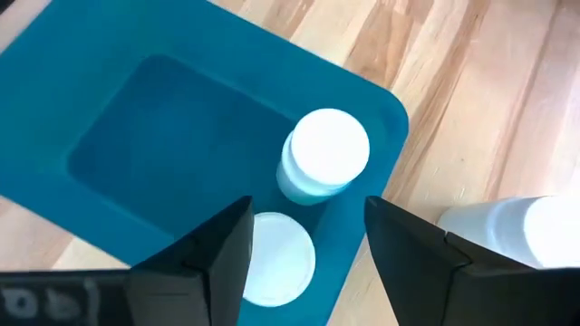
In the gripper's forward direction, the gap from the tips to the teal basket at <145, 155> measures 3.5 in.
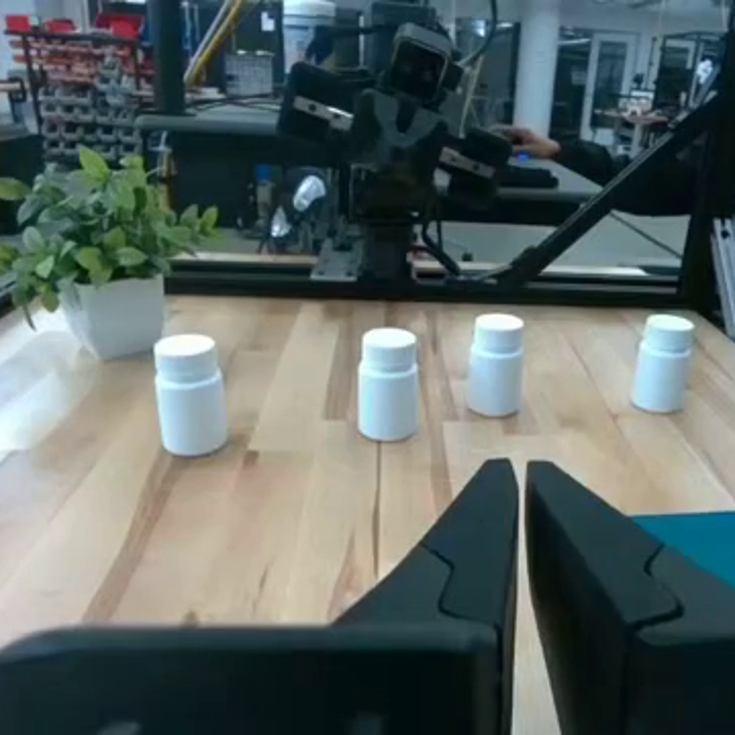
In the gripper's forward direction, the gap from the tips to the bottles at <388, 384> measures 13.5 in.
